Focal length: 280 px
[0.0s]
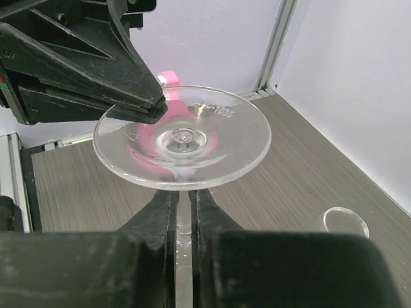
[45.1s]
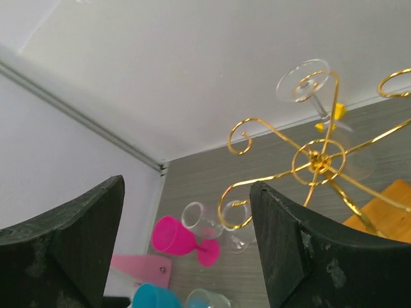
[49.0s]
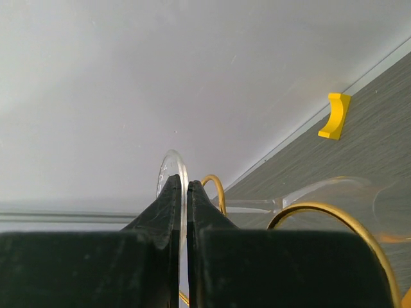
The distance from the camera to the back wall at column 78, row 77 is 15.7in.
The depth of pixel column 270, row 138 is 24.1in.
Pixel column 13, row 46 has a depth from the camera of 13.5in.
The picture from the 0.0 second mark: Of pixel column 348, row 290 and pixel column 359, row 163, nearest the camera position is pixel column 348, row 290.
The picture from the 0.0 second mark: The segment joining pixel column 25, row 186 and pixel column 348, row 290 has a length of 25.5in.
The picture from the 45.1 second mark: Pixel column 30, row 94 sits 31.1in from the camera.
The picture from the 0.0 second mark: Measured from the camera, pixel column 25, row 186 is 21.6in away.
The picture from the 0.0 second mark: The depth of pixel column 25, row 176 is 22.3in.
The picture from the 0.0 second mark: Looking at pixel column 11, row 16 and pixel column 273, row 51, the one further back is pixel column 273, row 51.
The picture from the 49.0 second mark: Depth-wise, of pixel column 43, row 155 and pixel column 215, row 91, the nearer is pixel column 215, row 91.
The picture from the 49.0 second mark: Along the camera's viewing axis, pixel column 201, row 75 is 16.9in out.
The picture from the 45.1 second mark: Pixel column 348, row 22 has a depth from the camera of 21.1in.
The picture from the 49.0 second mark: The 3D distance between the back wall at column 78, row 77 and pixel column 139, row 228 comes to 15.1in.
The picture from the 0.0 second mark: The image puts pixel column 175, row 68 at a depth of 28.7in.
